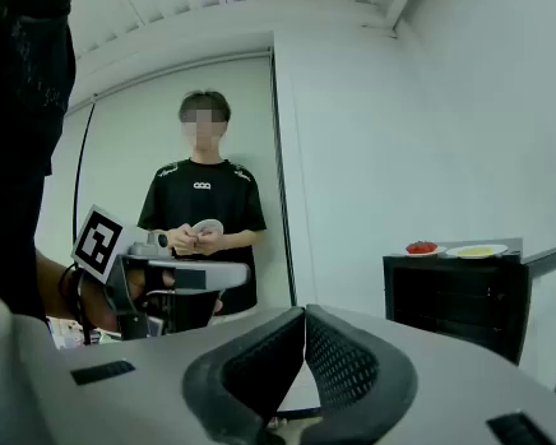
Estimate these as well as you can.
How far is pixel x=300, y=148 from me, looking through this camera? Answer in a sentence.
The camera is separated from pixel x=300, y=148 by 99.0 cm.
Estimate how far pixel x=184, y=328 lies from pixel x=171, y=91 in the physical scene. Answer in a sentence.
The segment joining pixel x=171, y=91 and pixel x=184, y=328 has a length of 176.4 cm.
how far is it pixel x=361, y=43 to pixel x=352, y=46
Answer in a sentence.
A straight line from pixel x=361, y=43 to pixel x=352, y=46 would be 9.3 cm long.
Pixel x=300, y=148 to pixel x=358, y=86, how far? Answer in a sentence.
A string stretched from pixel x=300, y=148 to pixel x=358, y=86 would measure 61.2 cm.
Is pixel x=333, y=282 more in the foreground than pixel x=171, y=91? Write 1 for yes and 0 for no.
1
